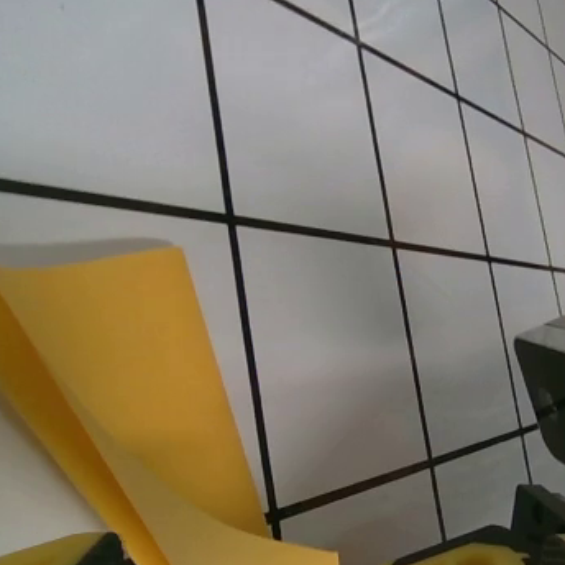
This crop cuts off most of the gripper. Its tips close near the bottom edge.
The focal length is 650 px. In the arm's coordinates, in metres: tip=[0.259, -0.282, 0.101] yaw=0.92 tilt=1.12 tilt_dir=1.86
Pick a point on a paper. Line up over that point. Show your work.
Paper: pixel (114, 357)
Where the gripper would land: (24, 561)
Gap right in the picture ≈ 0.015 m
Gap up in the picture ≈ 0.053 m
Picture right, in the arm's axes = (cos(yaw), sin(yaw)) = (cos(0.92), sin(0.92)) = (0.606, 0.796)
Picture up, in the arm's axes = (-sin(yaw), cos(yaw)) = (-0.796, 0.606)
Move = gap right × picture right + gap up × picture up = 0.015 × (0.606, 0.796) + 0.053 × (-0.796, 0.606) = (-0.033, 0.044) m
New position = tip + move = (0.259, -0.282) + (-0.033, 0.044) = (0.226, -0.238) m
Distance to move = √((-0.033)² + 0.044²) = 0.055 m
Lined up already (within 0.02 m)? 0.055 ≥ 0.02, so no
